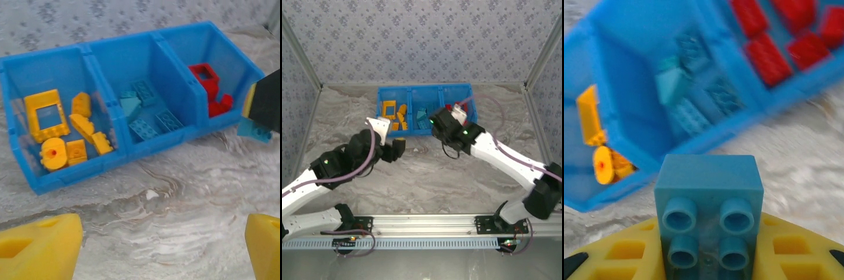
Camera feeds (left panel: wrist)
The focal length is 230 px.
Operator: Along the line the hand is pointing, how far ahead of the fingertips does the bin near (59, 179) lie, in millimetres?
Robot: Approximately 219 mm
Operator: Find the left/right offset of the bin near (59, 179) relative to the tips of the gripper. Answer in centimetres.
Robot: 15.9 cm left
